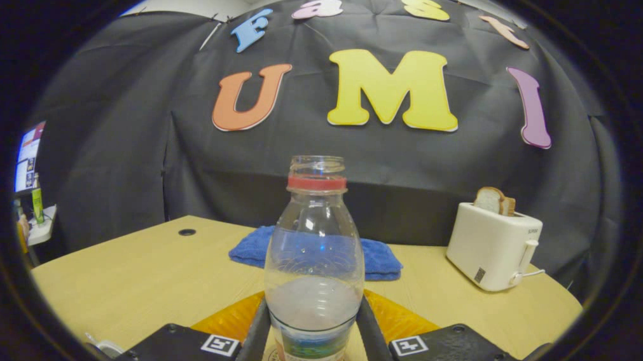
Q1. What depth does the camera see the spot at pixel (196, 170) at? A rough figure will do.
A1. 70 cm

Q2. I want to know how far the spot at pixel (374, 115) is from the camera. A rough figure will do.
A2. 52 cm

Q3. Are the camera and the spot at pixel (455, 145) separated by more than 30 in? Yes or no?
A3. no

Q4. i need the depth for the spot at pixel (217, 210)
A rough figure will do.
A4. 68 cm

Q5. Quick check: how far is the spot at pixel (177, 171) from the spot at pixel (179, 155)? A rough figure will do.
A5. 8 cm

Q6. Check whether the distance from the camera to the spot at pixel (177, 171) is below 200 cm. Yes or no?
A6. yes

